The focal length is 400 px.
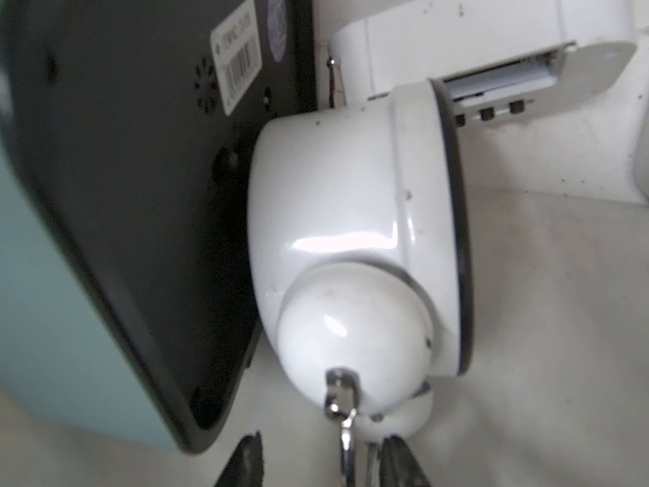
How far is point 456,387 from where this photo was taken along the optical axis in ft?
0.452

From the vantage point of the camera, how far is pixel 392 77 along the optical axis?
12.5 cm

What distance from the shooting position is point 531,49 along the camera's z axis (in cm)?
11.2

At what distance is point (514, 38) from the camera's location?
4.45 inches

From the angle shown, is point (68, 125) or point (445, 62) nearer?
point (68, 125)

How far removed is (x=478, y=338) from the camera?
14.4 cm

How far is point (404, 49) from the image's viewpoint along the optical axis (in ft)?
0.404

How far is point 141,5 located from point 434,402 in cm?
13.1

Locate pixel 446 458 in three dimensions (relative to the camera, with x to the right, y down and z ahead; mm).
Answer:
(38, 62, 129)

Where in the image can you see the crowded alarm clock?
(346, 234)

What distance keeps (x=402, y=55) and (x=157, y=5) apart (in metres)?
0.077

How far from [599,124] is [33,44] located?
0.575ft

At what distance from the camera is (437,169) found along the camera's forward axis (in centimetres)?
9.2

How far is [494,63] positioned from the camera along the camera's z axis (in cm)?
11.6

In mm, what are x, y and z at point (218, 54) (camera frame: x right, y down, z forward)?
(-27, -45, 100)

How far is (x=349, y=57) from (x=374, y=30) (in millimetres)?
11
